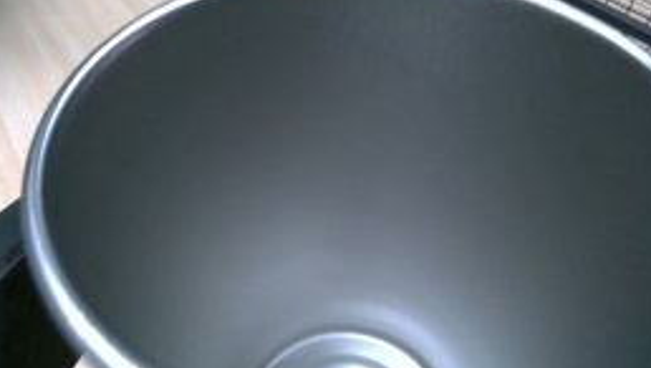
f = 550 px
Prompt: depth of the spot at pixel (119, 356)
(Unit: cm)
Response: 4.1 centimetres.

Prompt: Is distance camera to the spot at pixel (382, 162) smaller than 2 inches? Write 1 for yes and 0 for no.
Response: 0

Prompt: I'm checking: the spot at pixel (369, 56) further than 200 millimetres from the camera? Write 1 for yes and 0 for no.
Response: 0

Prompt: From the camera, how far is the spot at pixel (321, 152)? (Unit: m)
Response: 0.103 metres.

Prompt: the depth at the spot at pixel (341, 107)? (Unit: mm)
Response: 98 millimetres.

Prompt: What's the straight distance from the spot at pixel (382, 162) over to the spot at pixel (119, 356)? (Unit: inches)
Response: 2.8 inches.

